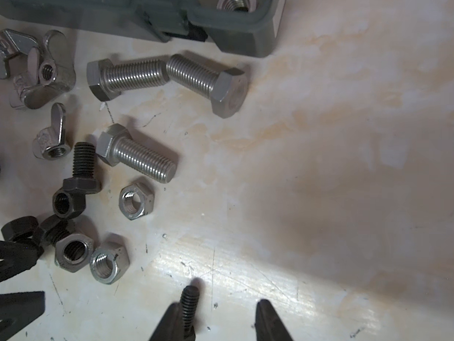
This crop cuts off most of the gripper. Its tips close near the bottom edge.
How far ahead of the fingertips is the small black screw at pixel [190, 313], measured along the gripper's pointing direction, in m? Something like 0.043 m.
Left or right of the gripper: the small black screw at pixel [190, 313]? Should be left.
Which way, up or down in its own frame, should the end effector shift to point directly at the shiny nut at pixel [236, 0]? Move the gripper up.
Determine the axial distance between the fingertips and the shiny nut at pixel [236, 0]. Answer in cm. 11.0 cm from the fingertips.
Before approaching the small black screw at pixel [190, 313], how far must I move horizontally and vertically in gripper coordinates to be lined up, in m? You'd move 0.021 m left and 0.056 m down.
